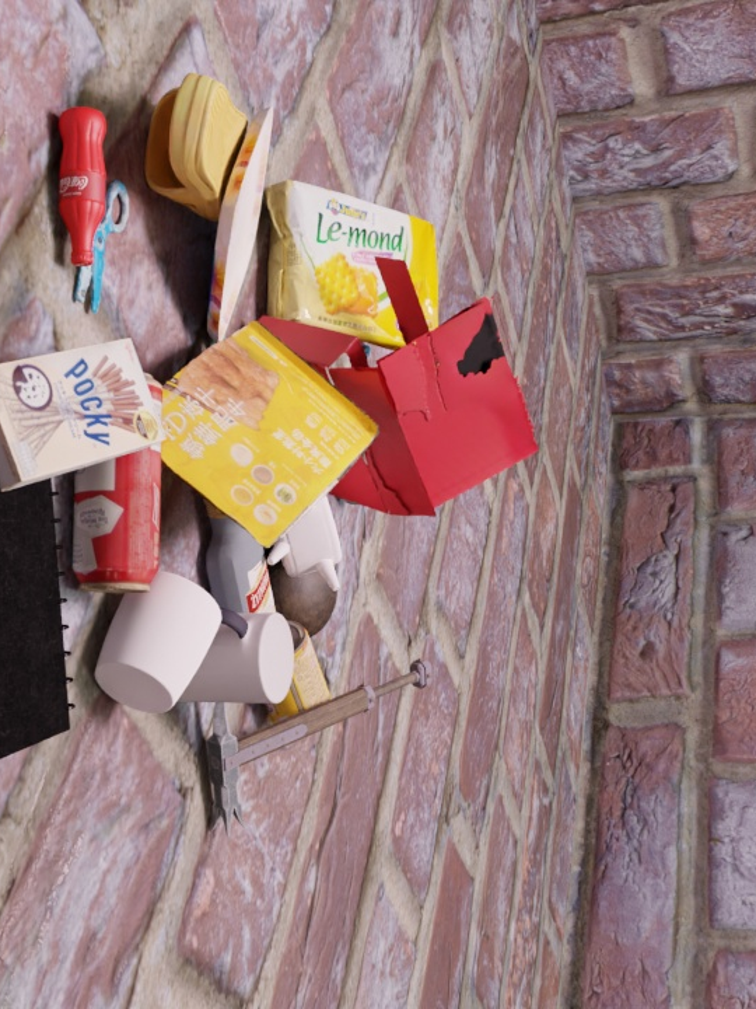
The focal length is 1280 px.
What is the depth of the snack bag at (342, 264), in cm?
142.4
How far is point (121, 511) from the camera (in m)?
0.965
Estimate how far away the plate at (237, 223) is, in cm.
120.8
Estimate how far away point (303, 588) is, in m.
1.353
